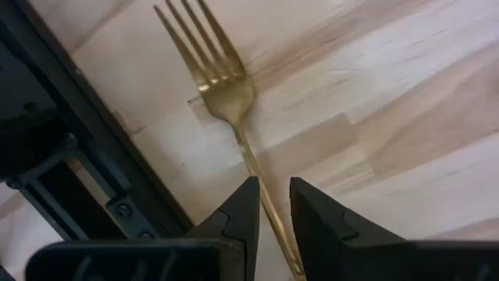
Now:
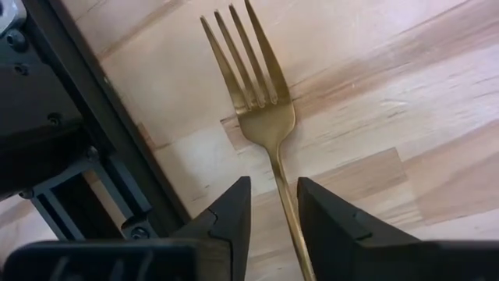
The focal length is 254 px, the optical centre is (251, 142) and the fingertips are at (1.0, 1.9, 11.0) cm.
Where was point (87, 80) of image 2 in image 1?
[59, 73]
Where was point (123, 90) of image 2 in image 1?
[95, 80]
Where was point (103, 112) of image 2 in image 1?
[78, 102]
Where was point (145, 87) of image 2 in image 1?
[115, 77]
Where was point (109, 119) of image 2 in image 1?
[84, 108]
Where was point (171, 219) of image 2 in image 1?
[151, 196]
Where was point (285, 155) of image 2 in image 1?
[247, 128]
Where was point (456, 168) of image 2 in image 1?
[397, 126]
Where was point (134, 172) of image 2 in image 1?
[113, 155]
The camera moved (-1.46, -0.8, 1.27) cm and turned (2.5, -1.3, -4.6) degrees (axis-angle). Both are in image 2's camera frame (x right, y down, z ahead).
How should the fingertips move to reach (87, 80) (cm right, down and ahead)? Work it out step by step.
In image 1: (59, 73)
Lens distortion: small, but the shift is too small to rely on once the turn is undone
Estimated depth ≈ 11.9 cm
Right of the camera ≈ -7.8 cm
Down from the camera ≈ -3.0 cm
From the fingertips = (right, down, depth) - fingertips = (-7.8, -3.0, 11.9) - (1.0, 1.9, 11.0) = (-8.8, -4.9, 0.9) cm
Between the fingers? no
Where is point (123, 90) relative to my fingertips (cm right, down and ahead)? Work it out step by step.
In image 1: (95, 80)
Lens distortion: small
Without the rotation = (95, 80) rotated by (-2.5, 1.3, 4.6) degrees = (109, 81)
Parallax in x = 109 - 123 = -14 px
Pixels from centre = 109 - 251 = -142 px
Depth = (focal length * move right - pixels from centre * move ahead) / parallax = (254 * (-1.46) - (-142) * 1.27) / (-14) = (-370.84 - (-180.34)) / (-14) = -190.5 / (-14) = 13.6 cm
Right of the camera = (x - centre x) * depth / focal length = (123 - 251) * 13.6 / 254 = -6.9 cm
Down from the camera = (y - centre y) * depth / focal length = (90 - 142) * 13.6 / 254 = -2.8 cm
From the fingertips = (right, down, depth) - fingertips = (-6.9, -2.8, 13.6) - (1.0, 1.9, 11.0) = (-7.9, -4.7, 2.6) cm
Between the fingers? no
